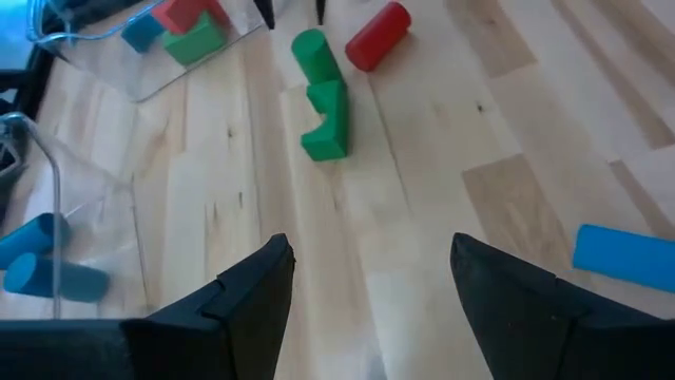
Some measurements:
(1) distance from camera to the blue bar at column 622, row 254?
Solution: ~18.8 cm
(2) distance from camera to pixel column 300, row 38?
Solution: ~27.8 cm
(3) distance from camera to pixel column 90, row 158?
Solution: ~39.5 cm
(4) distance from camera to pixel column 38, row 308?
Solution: ~32.2 cm
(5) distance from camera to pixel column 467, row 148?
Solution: ~25.8 cm
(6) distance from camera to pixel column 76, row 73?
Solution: ~48.9 cm
